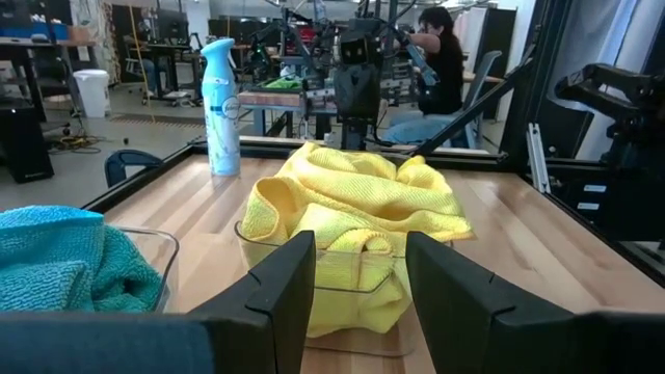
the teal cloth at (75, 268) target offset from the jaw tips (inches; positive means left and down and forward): 5.4, 1.4, 1.6
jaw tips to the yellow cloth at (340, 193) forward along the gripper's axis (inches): 5.9
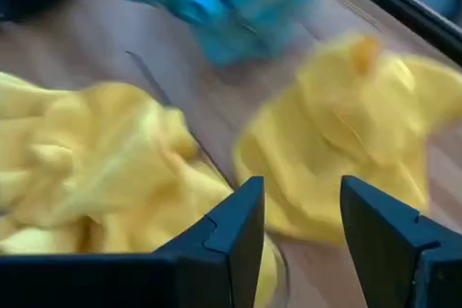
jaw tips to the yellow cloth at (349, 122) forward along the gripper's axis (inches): 7.0
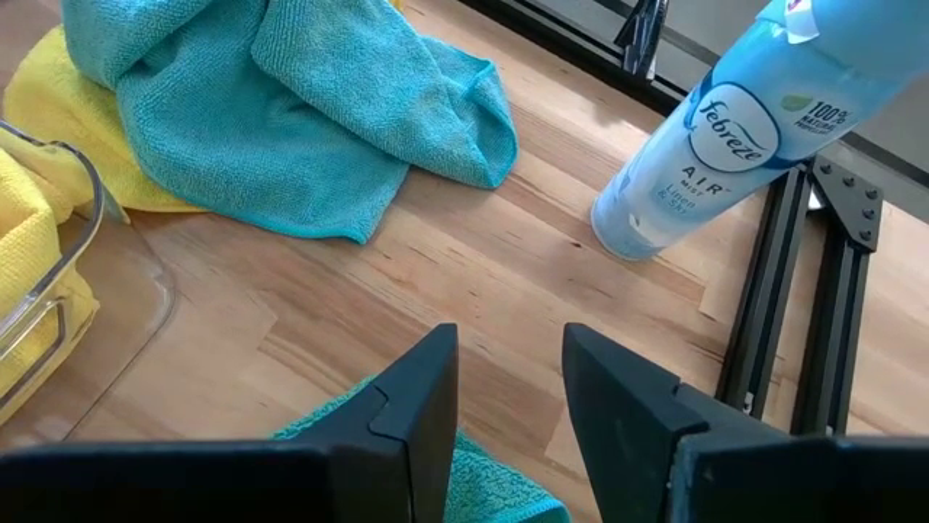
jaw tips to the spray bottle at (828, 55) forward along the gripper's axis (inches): 3.3
